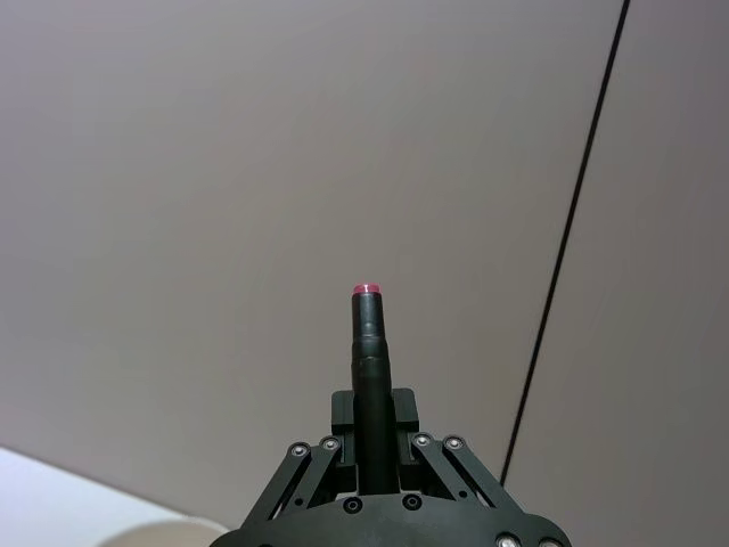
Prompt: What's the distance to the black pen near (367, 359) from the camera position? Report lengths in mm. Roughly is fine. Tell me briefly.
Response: The depth of the black pen near (367, 359) is 152 mm.

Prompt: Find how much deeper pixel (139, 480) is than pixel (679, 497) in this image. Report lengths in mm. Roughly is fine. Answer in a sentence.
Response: Compared with pixel (679, 497), pixel (139, 480) is farther from the lens by 116 mm.

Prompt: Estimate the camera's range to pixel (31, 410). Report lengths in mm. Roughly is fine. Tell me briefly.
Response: The picture puts pixel (31, 410) at a depth of 436 mm.

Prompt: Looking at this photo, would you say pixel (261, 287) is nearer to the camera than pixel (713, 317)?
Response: No

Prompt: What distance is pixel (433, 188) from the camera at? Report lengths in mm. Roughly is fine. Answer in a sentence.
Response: Seen from the camera, pixel (433, 188) lies at a depth of 319 mm.

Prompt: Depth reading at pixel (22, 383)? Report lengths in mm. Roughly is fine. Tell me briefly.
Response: Pixel (22, 383) is at a depth of 435 mm.

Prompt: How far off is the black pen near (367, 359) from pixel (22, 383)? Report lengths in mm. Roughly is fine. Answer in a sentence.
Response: The straight-line distance between pixel (22, 383) and the black pen near (367, 359) is 445 mm.

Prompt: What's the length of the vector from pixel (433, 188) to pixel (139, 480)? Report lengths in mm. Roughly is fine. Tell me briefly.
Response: The Euclidean distance from pixel (433, 188) to pixel (139, 480) measures 375 mm.

